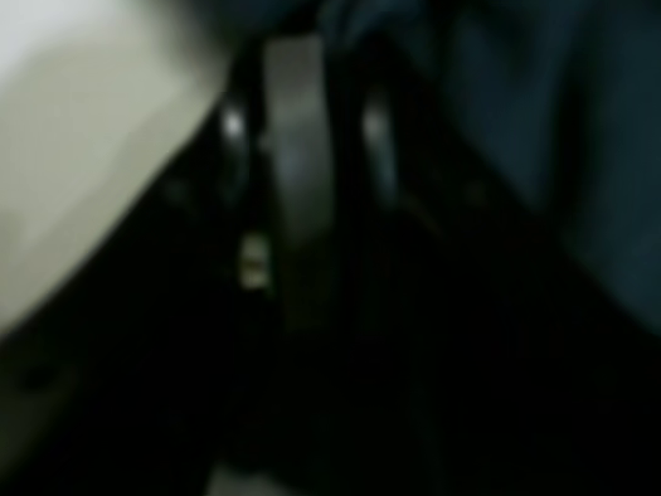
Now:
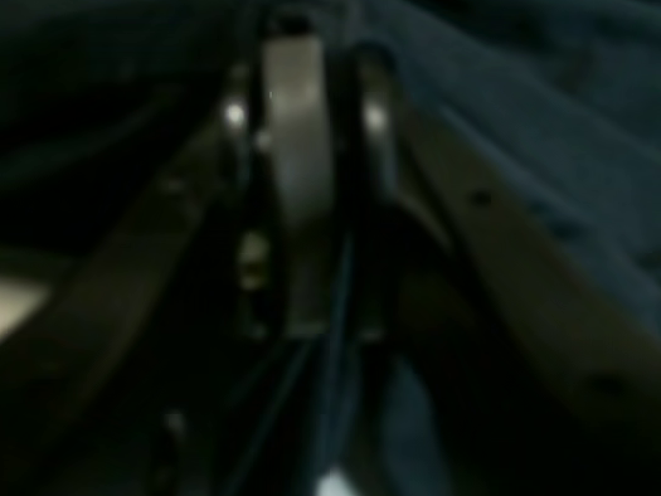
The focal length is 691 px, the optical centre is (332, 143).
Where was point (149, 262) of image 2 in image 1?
on the gripper
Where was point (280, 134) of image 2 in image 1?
moved
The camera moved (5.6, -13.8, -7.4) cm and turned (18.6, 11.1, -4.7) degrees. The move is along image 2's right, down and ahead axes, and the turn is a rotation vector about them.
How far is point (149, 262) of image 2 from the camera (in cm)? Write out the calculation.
Same point in image 1: it moves with the camera, so can't triangulate
Depth ~ 7.2 cm
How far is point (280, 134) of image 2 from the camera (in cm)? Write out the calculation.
Same point in image 1: it moved, so can't triangulate
Depth ~ 10.0 cm
